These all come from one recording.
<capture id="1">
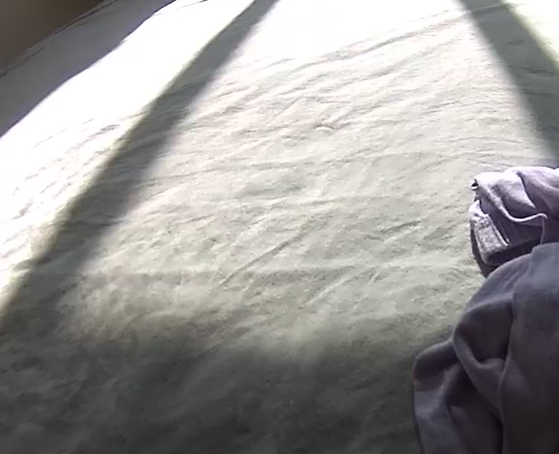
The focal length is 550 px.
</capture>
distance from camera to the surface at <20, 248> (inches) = 15.4
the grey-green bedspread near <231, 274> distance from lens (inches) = 11.7
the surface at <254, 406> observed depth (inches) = 8.6
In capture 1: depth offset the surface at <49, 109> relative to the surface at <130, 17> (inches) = -19.7
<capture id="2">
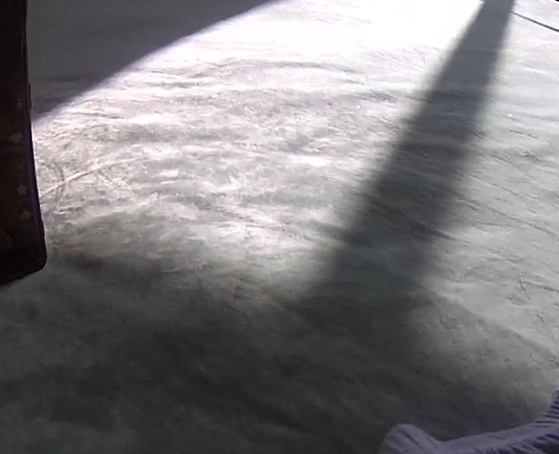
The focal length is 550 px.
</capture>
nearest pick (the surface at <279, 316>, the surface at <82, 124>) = surface at <279, 316>
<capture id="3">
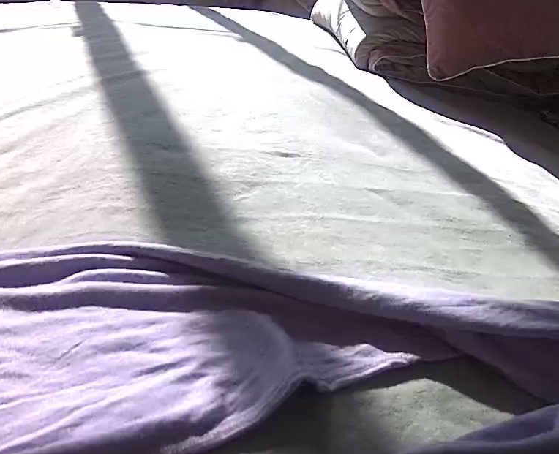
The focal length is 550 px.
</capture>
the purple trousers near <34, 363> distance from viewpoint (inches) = 8.9
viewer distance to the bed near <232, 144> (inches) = 20.1
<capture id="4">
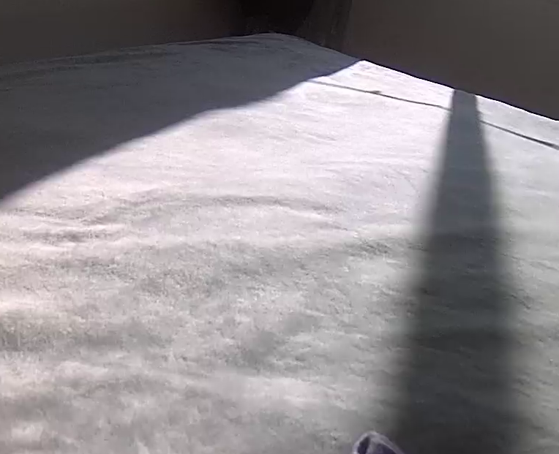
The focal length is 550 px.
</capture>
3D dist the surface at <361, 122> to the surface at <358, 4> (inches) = 79.1
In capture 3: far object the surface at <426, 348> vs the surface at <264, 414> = surface at <426, 348>
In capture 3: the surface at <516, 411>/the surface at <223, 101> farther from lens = surface at <223, 101>
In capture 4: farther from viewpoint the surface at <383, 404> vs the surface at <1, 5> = surface at <1, 5>
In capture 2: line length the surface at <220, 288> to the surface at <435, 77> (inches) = 15.7
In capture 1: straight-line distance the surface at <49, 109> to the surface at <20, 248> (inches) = 15.6
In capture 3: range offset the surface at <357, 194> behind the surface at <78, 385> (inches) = 9.5
